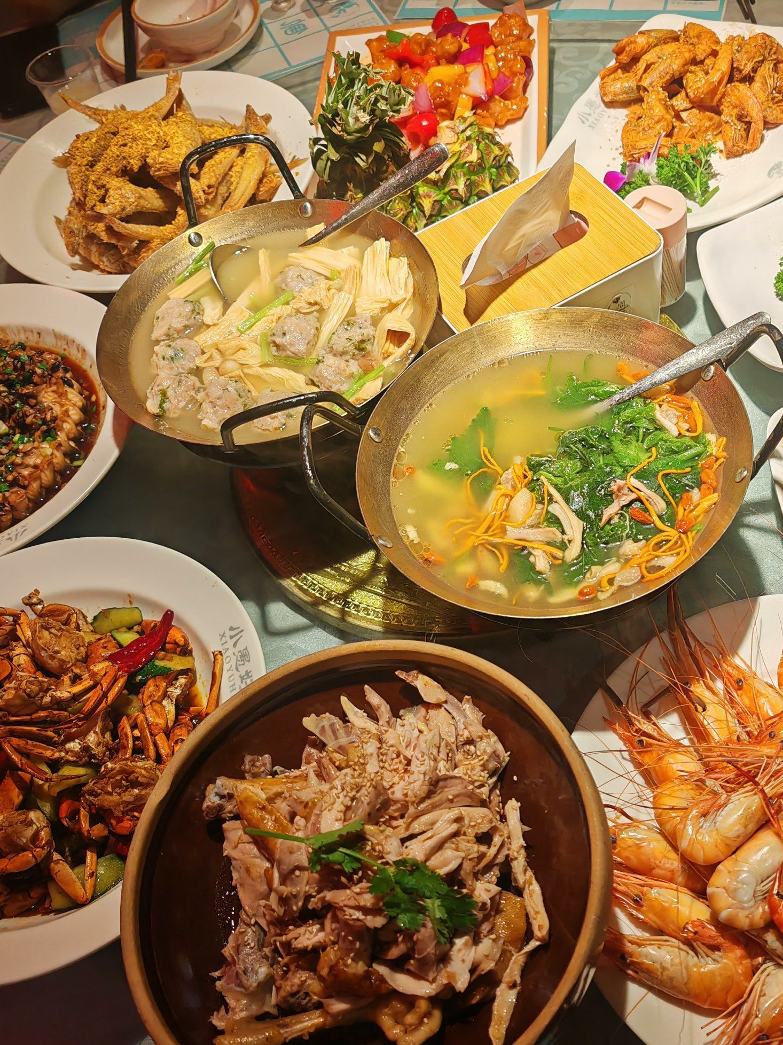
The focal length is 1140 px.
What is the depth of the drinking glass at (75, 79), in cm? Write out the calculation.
Opposite edges: (31, 84), (94, 52)
Physical size ≈ 7.5 cm
Apparent size = √((94 − 31)² + (84 − 52)²) = 71 px
Depth = focal length × physical size / apparent size = 1140 × 7.5 / 71 = 120.4 cm
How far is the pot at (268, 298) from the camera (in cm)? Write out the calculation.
Opposite edges: (99, 331), (428, 331)
Physical size ≈ 26.0 cm
Apparent size = 428 − 99 = 329 px
Depth = focal length × physical size / apparent size = 1140 × 26.0 / 329 = 90.1 cm
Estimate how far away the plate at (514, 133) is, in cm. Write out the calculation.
Opposite edges: (315, 95), (549, 95)
Physical size ≈ 22.5 cm
Apparent size = 549 − 315 = 234 px
Depth = focal length × physical size / apparent size = 1140 × 22.5 / 234 = 109.6 cm
